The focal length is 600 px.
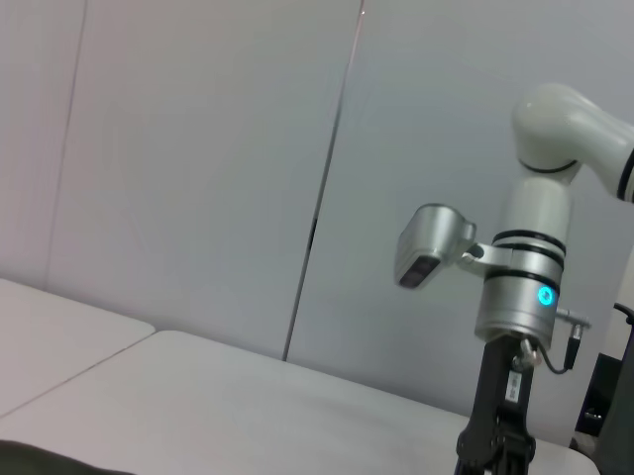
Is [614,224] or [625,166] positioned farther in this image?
[614,224]

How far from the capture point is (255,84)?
0.802m

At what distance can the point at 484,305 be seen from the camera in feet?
1.676

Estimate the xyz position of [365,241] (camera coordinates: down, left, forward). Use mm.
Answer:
(1, -73, 803)

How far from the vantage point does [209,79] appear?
32.04 inches

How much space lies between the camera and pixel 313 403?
726 millimetres

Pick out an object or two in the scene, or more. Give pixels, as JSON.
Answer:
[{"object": "shirt", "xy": [40, 463]}]

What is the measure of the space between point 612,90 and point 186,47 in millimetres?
539

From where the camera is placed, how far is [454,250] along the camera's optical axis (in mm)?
512

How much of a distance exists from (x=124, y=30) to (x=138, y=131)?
13.6cm

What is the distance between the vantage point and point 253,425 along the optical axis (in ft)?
2.104

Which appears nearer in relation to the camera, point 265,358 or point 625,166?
point 625,166

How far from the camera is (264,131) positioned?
2.651ft

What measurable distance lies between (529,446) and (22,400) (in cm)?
46.4

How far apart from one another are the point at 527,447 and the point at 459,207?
0.373m

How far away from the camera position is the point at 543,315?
487 mm

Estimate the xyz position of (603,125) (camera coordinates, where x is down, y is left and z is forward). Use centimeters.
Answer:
(-9.5, -24.0, 49.9)

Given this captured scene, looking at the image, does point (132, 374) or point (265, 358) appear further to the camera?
point (265, 358)
